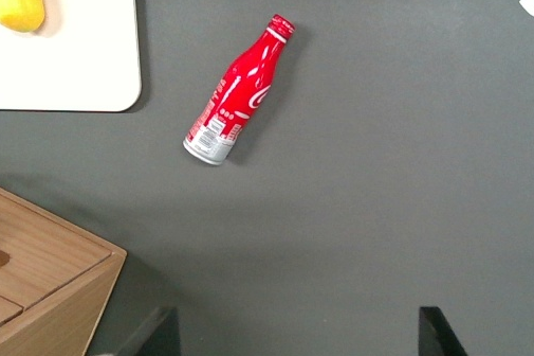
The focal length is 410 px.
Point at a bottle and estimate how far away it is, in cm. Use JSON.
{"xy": [241, 91], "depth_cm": 45.6}
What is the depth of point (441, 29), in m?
0.476
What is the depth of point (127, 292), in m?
0.567
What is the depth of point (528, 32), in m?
0.471
